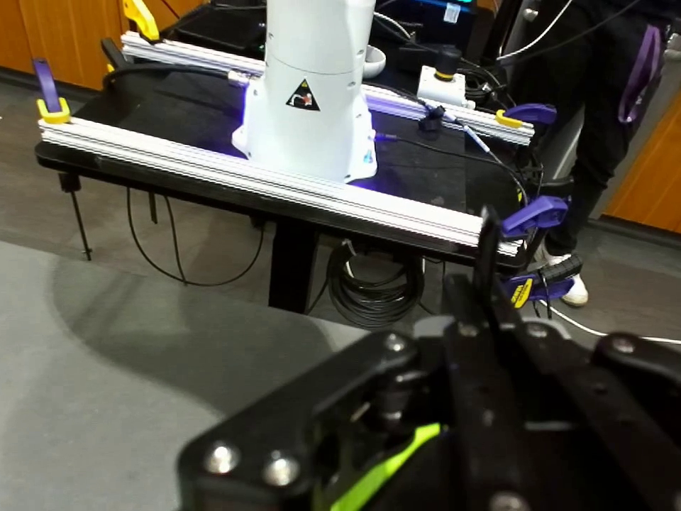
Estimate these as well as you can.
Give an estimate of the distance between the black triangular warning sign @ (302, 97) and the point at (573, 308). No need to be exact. Roughly 1662 millimeters in a straight line.
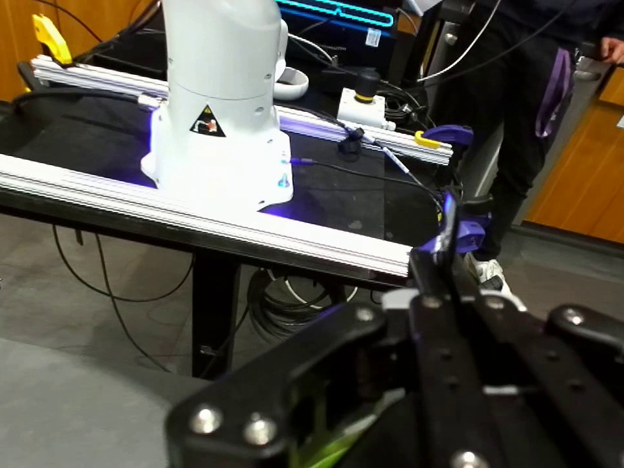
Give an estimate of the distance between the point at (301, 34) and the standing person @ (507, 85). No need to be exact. Roughly 864 millimeters in a straight line.
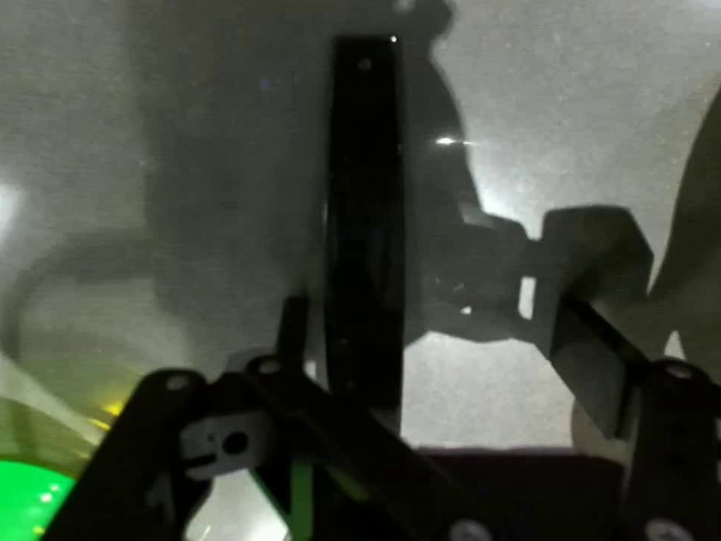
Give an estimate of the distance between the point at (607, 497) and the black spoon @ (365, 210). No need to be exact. Roughly 81 millimeters in a straight line.
